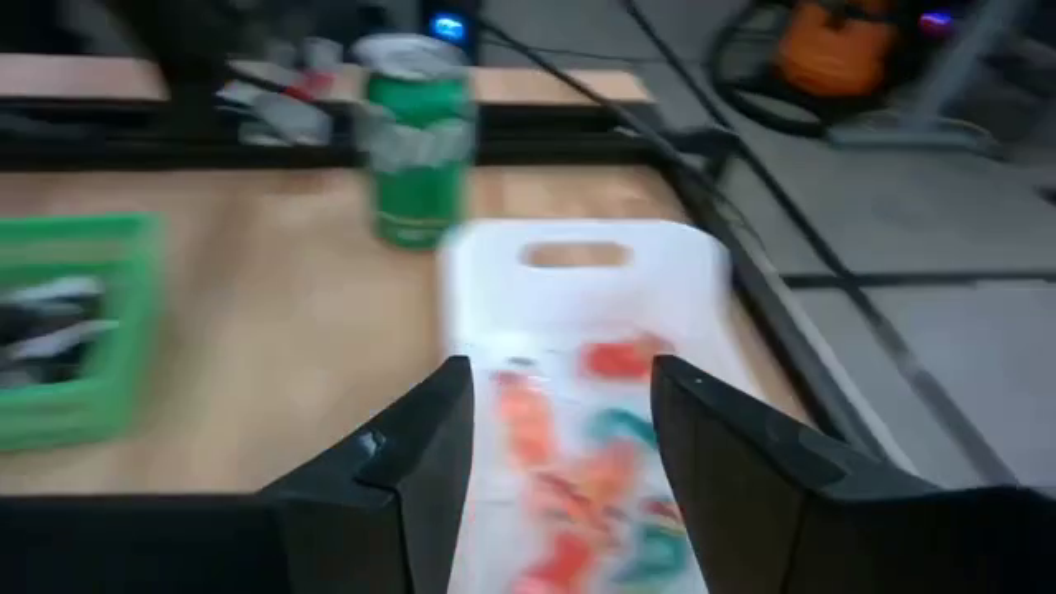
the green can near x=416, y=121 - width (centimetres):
6.6
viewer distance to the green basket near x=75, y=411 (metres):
0.224
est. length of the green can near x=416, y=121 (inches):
5.0
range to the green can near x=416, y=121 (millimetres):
290
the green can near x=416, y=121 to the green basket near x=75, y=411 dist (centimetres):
20.5
